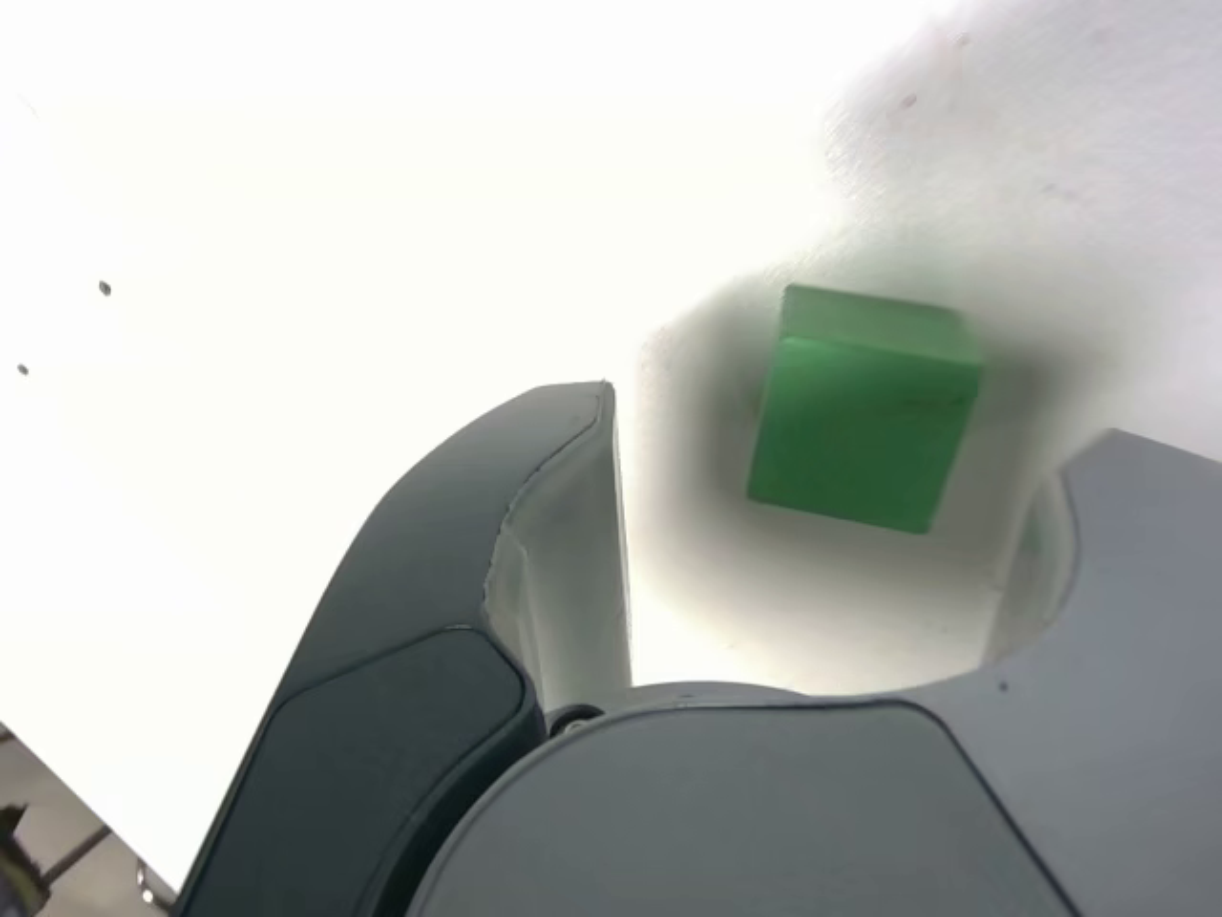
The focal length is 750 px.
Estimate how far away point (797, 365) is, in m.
0.15
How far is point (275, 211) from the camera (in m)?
0.21
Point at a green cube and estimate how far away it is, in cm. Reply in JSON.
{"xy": [875, 377], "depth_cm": 14.8}
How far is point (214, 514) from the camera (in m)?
0.27
